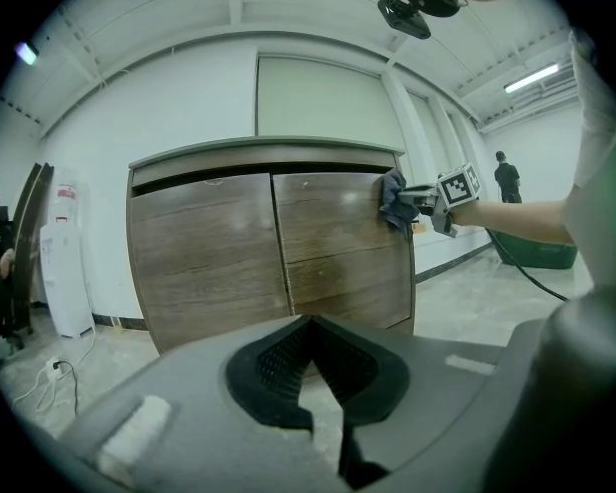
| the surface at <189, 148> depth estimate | 9.7 inches. |
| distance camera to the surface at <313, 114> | 39.1 inches. |
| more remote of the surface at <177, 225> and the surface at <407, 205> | The surface at <407, 205>. |
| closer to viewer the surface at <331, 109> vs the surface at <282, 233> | The surface at <282, 233>. |
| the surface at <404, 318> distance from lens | 15.5 inches. |
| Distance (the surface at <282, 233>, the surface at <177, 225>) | 9.1 inches. |
